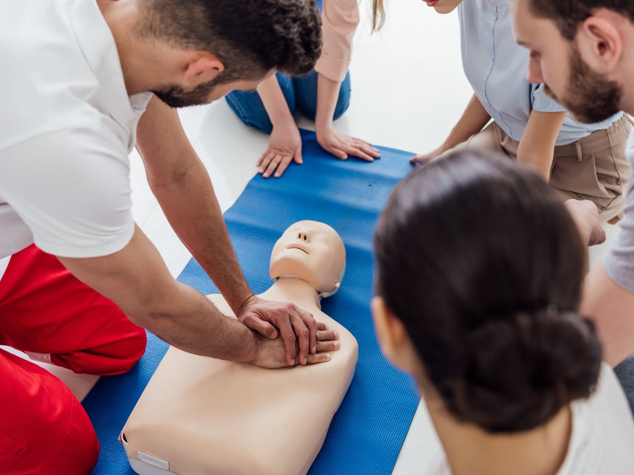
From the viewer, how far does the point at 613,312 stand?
39.6 inches

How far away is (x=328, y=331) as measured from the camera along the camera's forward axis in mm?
1589

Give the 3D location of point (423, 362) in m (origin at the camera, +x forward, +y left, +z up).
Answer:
(0.72, -0.13, -0.15)

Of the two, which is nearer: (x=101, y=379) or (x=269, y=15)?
(x=269, y=15)

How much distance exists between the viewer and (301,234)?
177 cm

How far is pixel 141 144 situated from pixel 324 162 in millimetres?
967

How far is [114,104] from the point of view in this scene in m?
1.14

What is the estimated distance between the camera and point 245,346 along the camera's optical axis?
142cm

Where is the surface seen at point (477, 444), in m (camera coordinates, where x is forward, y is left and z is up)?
(0.78, -0.22, -0.28)

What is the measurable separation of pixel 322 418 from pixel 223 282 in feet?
1.51

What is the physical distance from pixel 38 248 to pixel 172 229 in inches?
23.5

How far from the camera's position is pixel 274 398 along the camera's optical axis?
1.43 m

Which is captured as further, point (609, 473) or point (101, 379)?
point (101, 379)

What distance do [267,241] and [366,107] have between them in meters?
0.90

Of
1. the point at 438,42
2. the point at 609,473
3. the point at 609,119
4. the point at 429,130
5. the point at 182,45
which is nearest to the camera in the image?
the point at 609,473

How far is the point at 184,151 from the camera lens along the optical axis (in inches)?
60.9

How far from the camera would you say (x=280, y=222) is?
7.00 feet

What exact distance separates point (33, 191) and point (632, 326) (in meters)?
1.05

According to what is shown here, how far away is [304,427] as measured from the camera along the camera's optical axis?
1394mm

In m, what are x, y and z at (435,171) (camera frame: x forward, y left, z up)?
(0.73, -0.15, 0.08)

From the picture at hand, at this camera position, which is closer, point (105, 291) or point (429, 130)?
point (105, 291)

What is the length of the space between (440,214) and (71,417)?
120cm

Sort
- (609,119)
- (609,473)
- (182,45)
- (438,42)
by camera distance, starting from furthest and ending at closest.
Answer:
(438,42)
(609,119)
(182,45)
(609,473)
